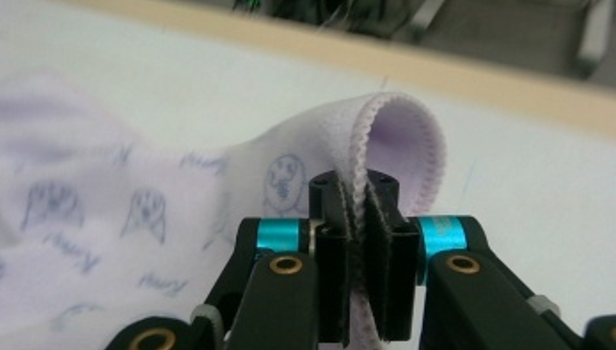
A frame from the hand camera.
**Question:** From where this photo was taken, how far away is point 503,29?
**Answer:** 150.7 cm.

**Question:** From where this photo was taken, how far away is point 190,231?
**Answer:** 18.2 cm.

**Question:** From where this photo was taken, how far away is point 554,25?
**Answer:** 150.0 cm.

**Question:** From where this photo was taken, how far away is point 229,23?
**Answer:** 35.1 cm.

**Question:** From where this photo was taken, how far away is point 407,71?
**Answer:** 27.7 cm.

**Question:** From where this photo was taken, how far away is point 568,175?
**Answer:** 20.0 cm.

